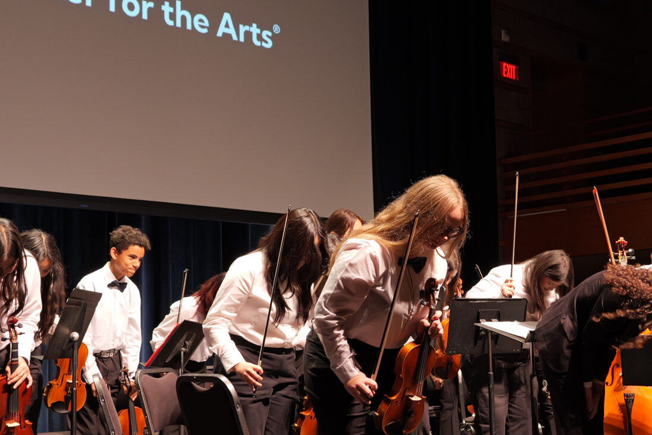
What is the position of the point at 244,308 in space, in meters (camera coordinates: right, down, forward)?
(-0.32, 0.36, 3.87)

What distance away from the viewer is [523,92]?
1156 centimetres

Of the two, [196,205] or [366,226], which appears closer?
[366,226]

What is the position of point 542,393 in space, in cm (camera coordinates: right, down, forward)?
(135, 110, 600)

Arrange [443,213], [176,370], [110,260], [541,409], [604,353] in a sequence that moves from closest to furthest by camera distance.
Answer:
[443,213]
[604,353]
[176,370]
[110,260]
[541,409]

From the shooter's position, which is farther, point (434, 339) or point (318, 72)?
point (318, 72)

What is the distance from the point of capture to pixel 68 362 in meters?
5.00

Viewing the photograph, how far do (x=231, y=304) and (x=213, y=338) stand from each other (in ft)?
0.81

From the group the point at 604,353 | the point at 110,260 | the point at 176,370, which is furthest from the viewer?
the point at 110,260

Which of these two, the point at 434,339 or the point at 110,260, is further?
the point at 110,260

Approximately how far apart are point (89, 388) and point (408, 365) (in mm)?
2729

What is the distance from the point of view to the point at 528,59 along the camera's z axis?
11586 mm

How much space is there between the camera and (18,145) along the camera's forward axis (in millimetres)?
5513

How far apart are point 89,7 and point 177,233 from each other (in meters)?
2.60

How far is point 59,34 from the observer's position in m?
5.74

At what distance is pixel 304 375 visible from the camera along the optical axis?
9.96 ft

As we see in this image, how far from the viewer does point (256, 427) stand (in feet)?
12.2

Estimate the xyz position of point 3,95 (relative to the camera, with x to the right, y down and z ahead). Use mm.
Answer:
(-1772, -663, 5495)

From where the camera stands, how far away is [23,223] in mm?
7182

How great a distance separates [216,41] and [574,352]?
12.1ft

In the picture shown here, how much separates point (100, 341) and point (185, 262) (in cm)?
283

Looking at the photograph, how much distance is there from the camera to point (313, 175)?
711cm

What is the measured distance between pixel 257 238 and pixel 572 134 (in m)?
4.95
